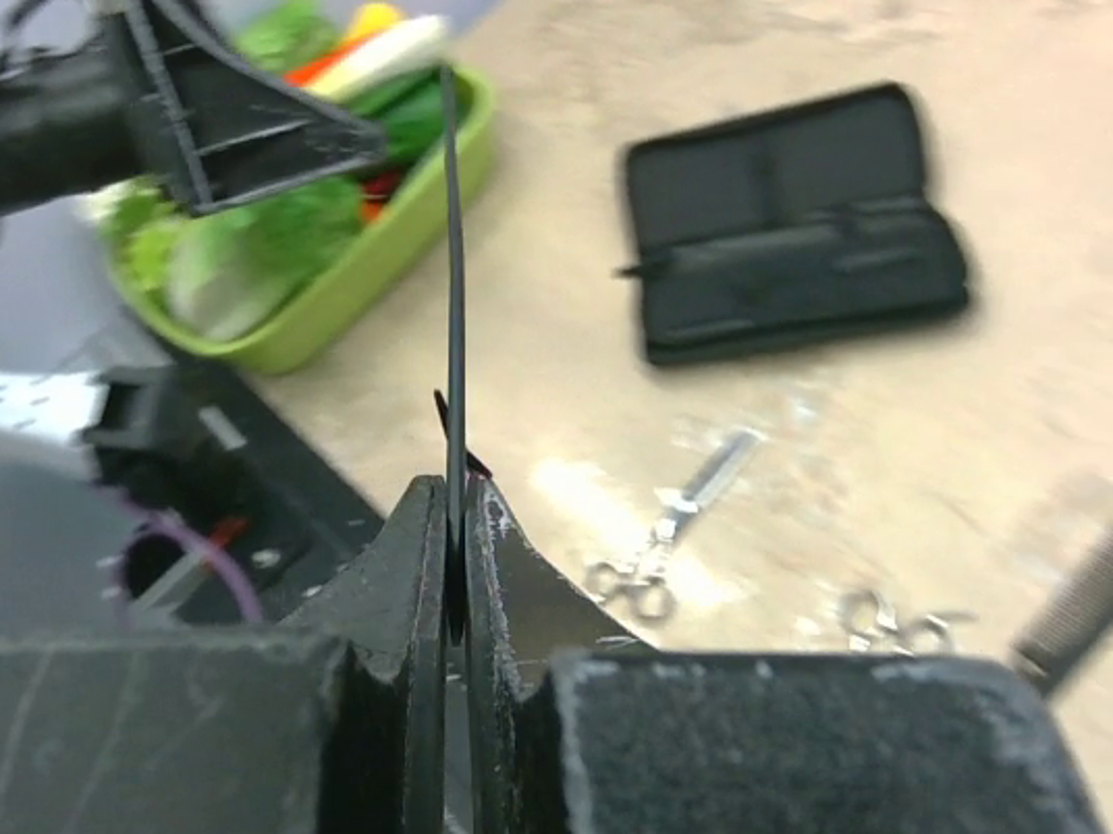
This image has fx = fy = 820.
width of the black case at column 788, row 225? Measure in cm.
The black case at column 788, row 225: about 22 centimetres.
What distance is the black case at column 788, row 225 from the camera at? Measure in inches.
Close to 24 inches.
